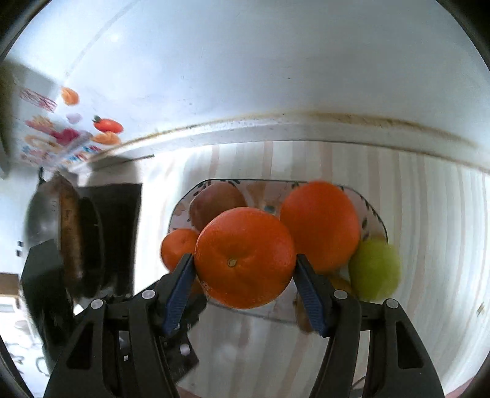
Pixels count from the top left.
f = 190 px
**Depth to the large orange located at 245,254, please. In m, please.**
~0.090 meters

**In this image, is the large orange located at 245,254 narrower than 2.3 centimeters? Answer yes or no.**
No

